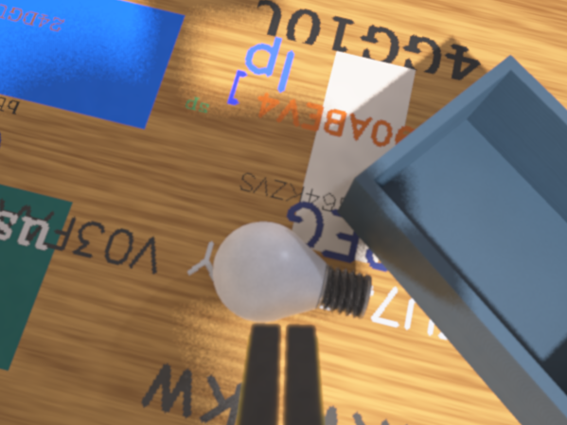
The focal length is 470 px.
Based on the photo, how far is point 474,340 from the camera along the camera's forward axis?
0.129 metres

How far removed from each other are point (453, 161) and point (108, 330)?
128 millimetres

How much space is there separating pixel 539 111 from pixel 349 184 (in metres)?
0.062

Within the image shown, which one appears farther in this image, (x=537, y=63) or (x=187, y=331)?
(x=537, y=63)

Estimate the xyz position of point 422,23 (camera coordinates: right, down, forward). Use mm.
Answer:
(54, -73, 180)

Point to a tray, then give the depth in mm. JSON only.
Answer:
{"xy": [539, 262], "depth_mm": 154}

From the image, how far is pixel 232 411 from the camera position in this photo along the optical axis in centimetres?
14.3

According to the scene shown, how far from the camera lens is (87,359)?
0.146 meters

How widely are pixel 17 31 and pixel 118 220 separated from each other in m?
0.084

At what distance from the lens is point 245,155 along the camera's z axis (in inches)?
6.47

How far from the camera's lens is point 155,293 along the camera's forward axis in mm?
151

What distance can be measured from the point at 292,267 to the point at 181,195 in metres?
0.054

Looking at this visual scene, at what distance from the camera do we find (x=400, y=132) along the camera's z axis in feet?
0.551

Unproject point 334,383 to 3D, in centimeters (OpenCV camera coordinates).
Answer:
(1.6, 5.4, 14.6)

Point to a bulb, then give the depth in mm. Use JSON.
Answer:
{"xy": [282, 276], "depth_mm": 126}

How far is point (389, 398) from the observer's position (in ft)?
0.475

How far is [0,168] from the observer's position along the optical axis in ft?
0.528

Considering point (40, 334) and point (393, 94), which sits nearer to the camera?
point (40, 334)
